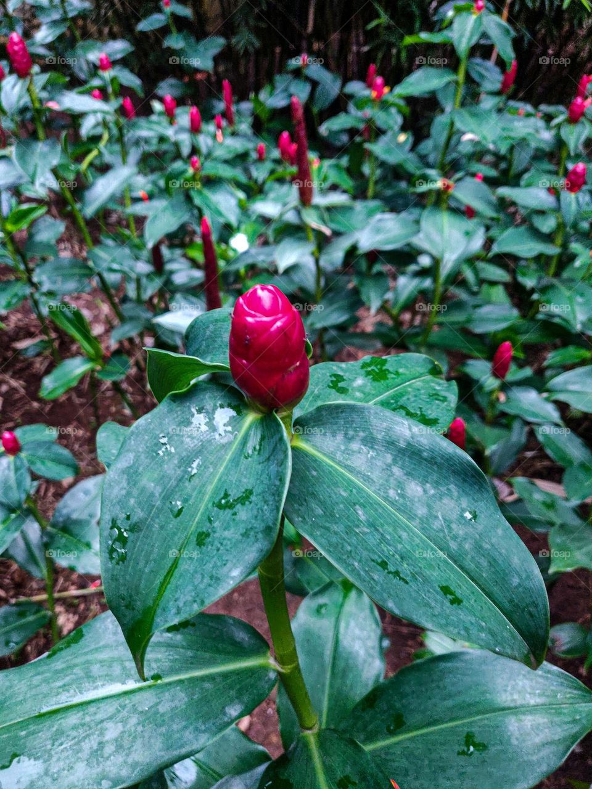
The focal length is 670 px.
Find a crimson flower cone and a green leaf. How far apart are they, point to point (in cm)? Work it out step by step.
Crimson flower cone: pixel (268, 348), depth ≈ 27.8 cm
Green leaf: pixel (189, 507), depth ≈ 27.8 cm
Gap across the image ≈ 7.4 cm
Depth gap = 27.8 - 27.8 = 0.0 cm
Total distance = √(gap across the image² + depth gap²) = √(7.4² + 0.0²) = 7.4 cm
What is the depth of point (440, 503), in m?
0.294
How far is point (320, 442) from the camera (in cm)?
31.2
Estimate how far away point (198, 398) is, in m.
0.300
